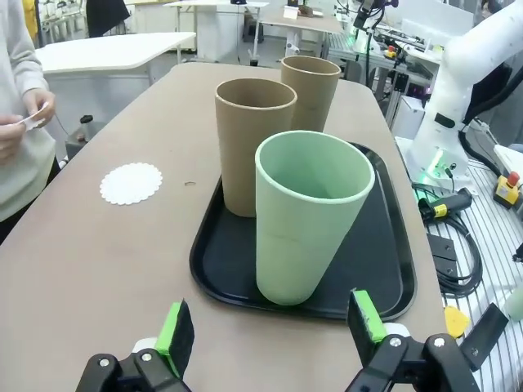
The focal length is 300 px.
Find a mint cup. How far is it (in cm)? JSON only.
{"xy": [310, 216], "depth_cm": 18.6}
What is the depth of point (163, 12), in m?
3.252
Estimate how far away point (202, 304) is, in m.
0.290
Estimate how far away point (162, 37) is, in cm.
121.8
